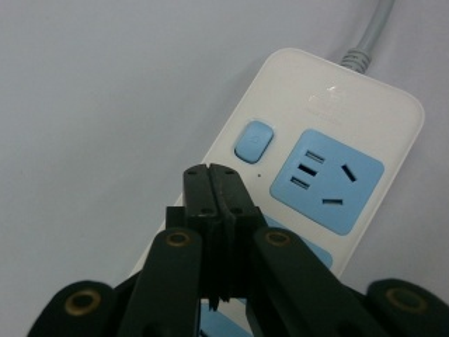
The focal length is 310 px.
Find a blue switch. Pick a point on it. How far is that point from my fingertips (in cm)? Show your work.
Where the fingertips would meet: at (209, 188), depth ≈ 11.4 cm
Blue switch: at (253, 143), depth ≈ 13.3 cm
Ahead = object depth - fingertip depth = 13.3 - 11.4 = 1.9 cm
Right of the fingertips ≈ 2.1 cm
Down from the fingertips ≈ -1.8 cm
Total distance = √(ahead² + right² + down²) = √(1.9² + 2.1² + (-1.8)²) = 3.4 cm
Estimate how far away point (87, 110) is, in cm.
19.4
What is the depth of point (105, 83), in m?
0.196
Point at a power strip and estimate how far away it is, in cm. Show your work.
Location: (316, 136)
Edges: (237, 108), (385, 191)
Apparent size = √((385 - 237)² + (191 - 108)²) = 170 px
Actual size ≈ 6.9 cm
Distance from the camera = focal length × actual size / apparent size = 310 × 6.9 / 170 = 12.6 cm
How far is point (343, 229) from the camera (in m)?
0.119
